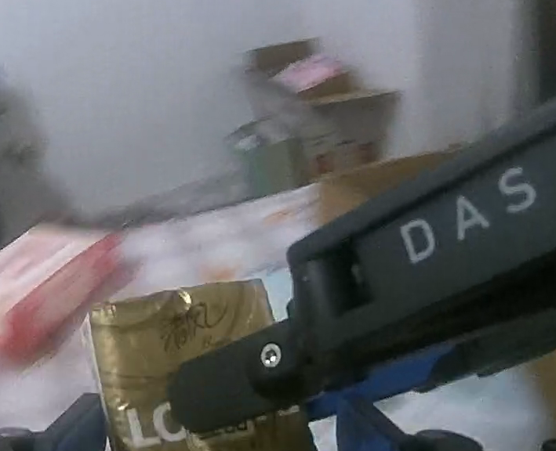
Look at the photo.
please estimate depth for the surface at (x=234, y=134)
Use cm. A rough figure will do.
195 centimeters
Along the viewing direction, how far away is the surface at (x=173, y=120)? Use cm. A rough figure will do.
200 centimeters
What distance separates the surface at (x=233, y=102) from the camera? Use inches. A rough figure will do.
81 inches
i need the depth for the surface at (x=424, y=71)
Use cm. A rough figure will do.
166 centimeters
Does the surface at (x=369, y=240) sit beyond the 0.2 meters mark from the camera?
no
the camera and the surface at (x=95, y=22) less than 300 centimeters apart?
yes
